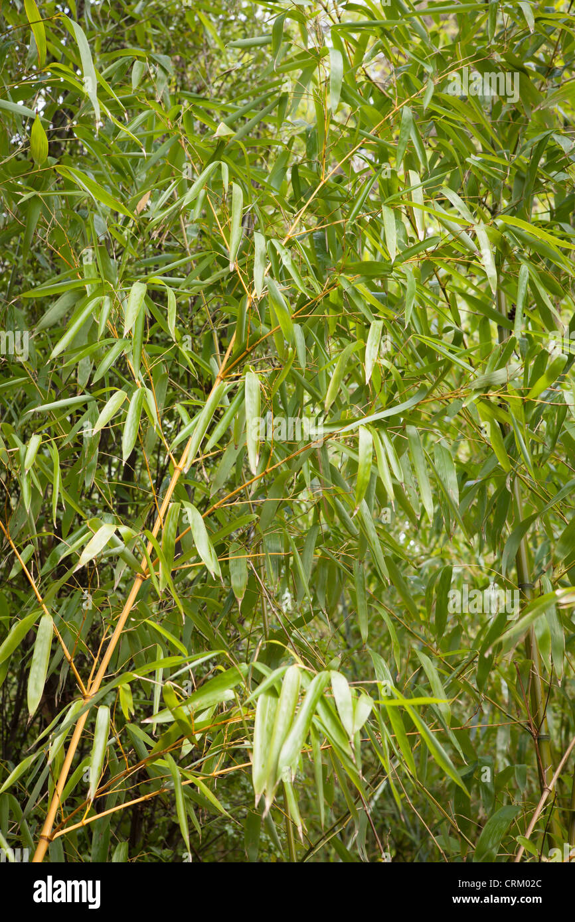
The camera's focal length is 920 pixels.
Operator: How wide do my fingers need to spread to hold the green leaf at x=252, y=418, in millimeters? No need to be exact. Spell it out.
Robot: Sixteen millimetres
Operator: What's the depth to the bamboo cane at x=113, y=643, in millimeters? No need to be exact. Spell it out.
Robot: One thousand one hundred three millimetres
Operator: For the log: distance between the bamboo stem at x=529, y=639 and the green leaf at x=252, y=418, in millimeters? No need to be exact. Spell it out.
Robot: Six hundred one millimetres
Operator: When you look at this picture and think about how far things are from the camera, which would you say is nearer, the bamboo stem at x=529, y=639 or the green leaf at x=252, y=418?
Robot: The green leaf
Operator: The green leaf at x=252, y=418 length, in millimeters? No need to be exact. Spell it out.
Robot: One hundred twenty-one millimetres
